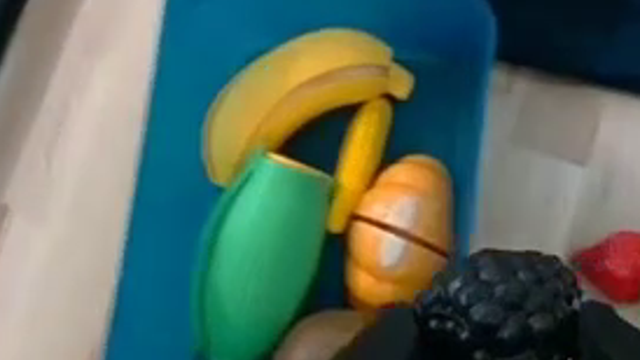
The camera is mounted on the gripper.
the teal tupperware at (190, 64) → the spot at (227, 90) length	2.1cm
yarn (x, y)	not in view
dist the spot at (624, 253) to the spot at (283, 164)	14.2cm
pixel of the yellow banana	(297, 90)
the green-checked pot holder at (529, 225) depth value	not found
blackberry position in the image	(498, 335)
